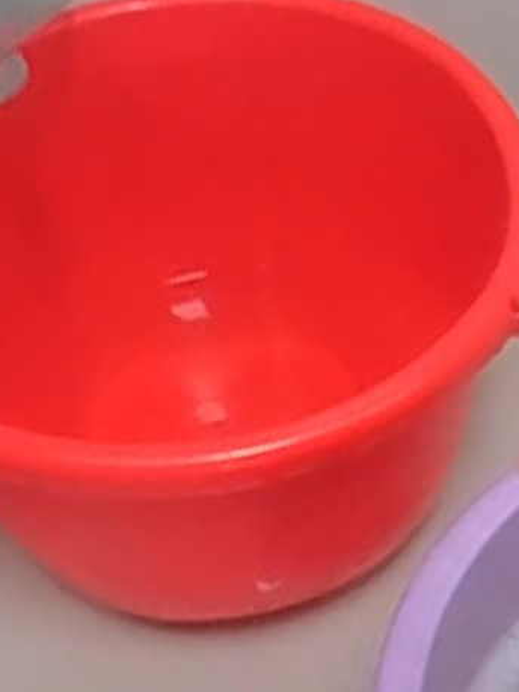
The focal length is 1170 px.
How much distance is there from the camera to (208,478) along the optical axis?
0.643 m

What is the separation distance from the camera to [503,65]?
3.358 ft

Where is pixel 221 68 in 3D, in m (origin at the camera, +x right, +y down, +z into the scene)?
(-0.028, -0.205, 0.916)

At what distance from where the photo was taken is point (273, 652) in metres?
0.833

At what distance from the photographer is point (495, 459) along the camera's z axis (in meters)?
1.229

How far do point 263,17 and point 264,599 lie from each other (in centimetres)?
42.3

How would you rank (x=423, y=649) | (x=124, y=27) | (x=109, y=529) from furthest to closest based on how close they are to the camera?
(x=124, y=27) > (x=109, y=529) > (x=423, y=649)

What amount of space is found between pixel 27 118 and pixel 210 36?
0.155 meters

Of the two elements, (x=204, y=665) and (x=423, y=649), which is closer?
(x=423, y=649)

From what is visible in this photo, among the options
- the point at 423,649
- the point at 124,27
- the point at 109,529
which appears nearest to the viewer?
the point at 423,649

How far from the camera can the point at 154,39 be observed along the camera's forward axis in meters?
0.915

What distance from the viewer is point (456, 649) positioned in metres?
0.592

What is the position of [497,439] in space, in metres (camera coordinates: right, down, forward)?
(0.252, 0.099, 1.229)

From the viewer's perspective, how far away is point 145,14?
0.911 m

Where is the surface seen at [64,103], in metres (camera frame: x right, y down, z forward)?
(-0.148, -0.182, 0.938)

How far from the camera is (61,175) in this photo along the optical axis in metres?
0.955

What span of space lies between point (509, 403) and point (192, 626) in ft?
1.647

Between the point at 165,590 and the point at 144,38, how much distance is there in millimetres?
410

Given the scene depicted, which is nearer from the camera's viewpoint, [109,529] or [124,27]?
[109,529]

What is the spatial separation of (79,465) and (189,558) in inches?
7.52

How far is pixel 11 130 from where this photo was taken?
3.086 feet

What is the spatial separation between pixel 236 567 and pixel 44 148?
0.365m

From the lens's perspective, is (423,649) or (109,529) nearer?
(423,649)
